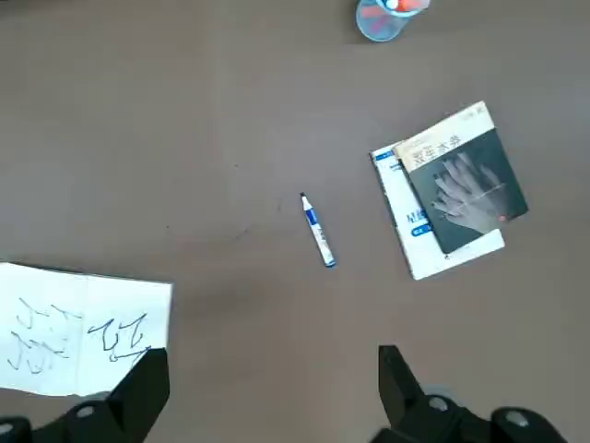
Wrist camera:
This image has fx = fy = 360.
Between the surface at (x=509, y=363) and the surface at (x=93, y=425), the object deeper in the scene is the surface at (x=509, y=363).
The surface at (x=430, y=30) is at a depth of 60.3 centimeters.
Relative to the camera, the surface at (x=411, y=233) sits at a depth of 62.0 centimeters.
Seen from the camera, the surface at (x=573, y=420) lies at a depth of 67.9 centimeters.
By my estimate, the surface at (x=500, y=159) is 59.4 centimeters from the camera.
The camera's distance to the surface at (x=180, y=401) comes out to 63.2 centimeters.
